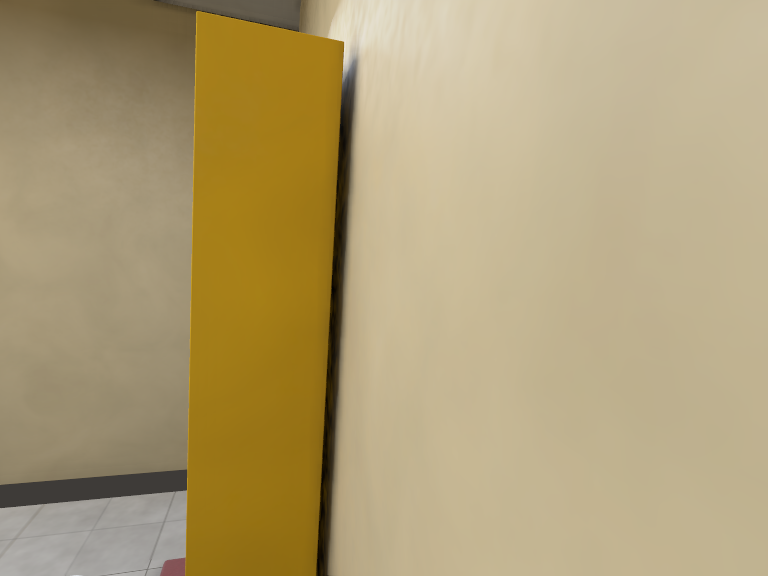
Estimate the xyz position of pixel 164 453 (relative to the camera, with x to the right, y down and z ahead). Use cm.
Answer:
(-128.8, 97.1, 238.4)

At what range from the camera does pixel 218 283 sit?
0.614 m

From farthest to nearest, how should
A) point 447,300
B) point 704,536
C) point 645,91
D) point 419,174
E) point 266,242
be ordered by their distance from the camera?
point 266,242 > point 419,174 > point 447,300 > point 645,91 > point 704,536

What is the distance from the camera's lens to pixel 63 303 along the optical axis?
2162 millimetres

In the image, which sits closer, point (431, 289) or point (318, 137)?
point (431, 289)

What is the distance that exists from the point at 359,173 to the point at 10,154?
2386 millimetres

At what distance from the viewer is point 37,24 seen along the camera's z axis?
6.570 ft

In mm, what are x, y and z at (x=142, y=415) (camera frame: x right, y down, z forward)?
(-1384, 731, 2329)

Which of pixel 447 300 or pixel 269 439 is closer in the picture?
pixel 447 300

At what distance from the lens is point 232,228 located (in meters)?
0.611

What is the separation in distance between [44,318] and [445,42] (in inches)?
103.27

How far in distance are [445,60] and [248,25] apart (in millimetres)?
425

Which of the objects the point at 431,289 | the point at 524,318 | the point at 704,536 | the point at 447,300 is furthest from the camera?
the point at 431,289

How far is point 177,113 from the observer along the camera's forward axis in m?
2.211

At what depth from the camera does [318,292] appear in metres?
0.657

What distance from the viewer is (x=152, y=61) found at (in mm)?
2153

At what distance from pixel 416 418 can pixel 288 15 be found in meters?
2.486

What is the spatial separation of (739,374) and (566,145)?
110mm

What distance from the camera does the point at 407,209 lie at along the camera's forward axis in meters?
0.377

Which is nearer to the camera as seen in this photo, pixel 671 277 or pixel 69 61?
pixel 671 277

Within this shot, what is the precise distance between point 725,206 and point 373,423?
0.406 meters

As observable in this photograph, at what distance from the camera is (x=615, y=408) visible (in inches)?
5.84

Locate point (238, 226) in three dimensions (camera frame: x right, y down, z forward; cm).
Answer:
(-21.9, -9.3, 61.3)
